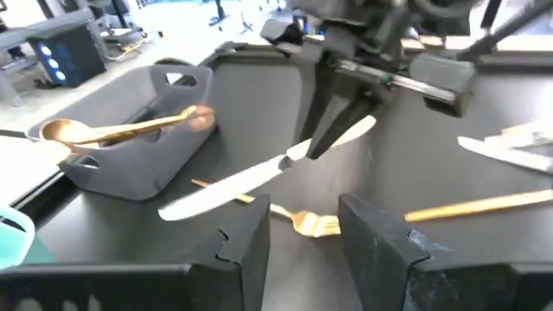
Query: Compute the up-down displacement of the gold fork at 315,225 from the gripper's pointing axis in the tool frame. Tell me briefly.
Result: 9.7 centimeters down in the wrist view.
Query: Does the gold fork at 315,225 appear on the right-hand side relative to the gripper? Return a boolean.
Result: True
Query: In 3D, how far are the fingertips from the thin gold utensil handle at 504,202? Tell me briefly.
Result: Around 26.3 centimeters, I'd say.
Query: Is the white knife at 218,193 less than 16 centimeters away from the gripper tips or not? Return a boolean.
Result: True
